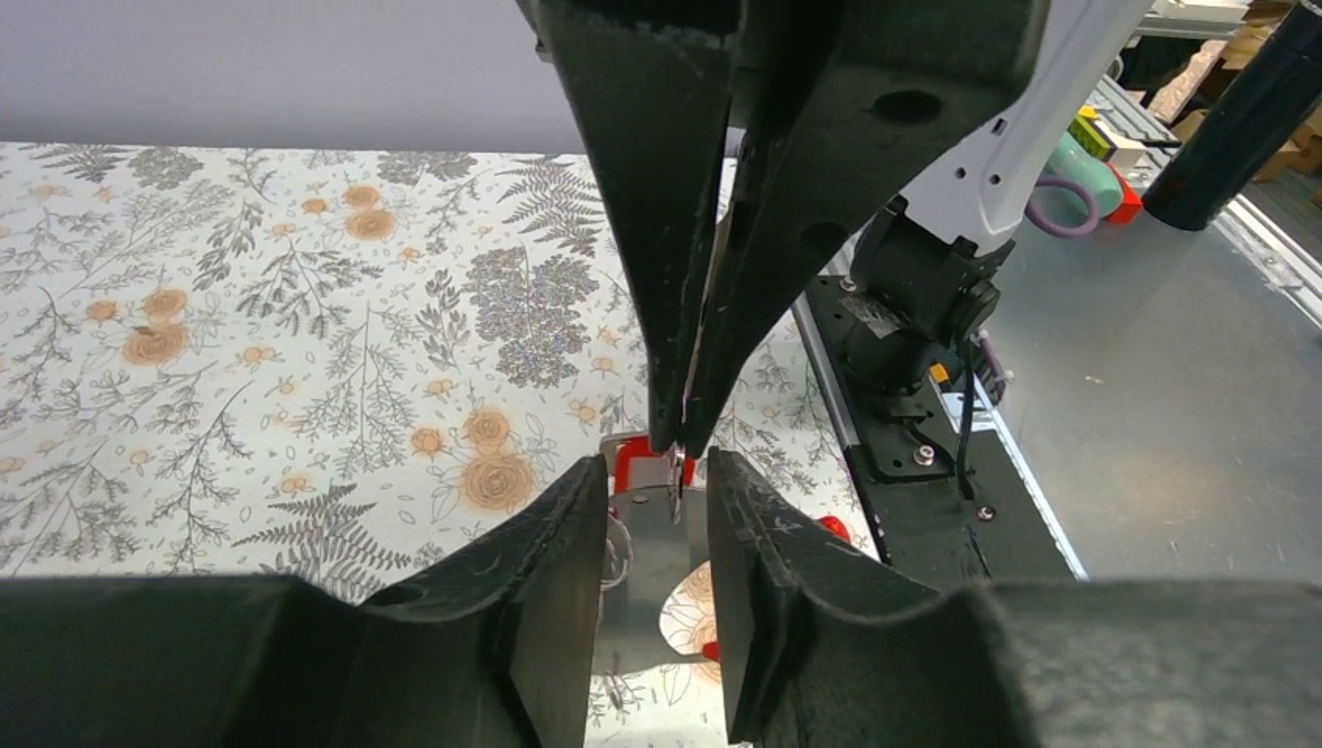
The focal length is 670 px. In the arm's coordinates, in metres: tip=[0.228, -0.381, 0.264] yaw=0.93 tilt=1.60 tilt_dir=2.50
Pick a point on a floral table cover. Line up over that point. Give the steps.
Floral table cover: pixel (323, 349)
Going straight down, the gripper lands at: (654, 465)
Offset right in the image ≈ -0.219 m
Offset up in the image ≈ 0.248 m
Image right, in the arm's axes = (cos(yaw), sin(yaw)) = (cos(0.93), sin(0.93)) = (0.598, 0.802)
Image up, in the arm's axes = (-sin(yaw), cos(yaw)) = (-0.802, 0.598)
Move = offset right × image right + offset up × image up = -0.219 × (0.598, 0.802) + 0.248 × (-0.802, 0.598) = (-0.330, -0.027) m
Target = tip + move = (0.228, -0.381) + (-0.330, -0.027) = (-0.102, -0.408) m
Length of the move = √((-0.330)² + (-0.027)²) = 0.331 m
Lined up before the move (within 0.02 m)? 0.331 ≥ 0.02, so no
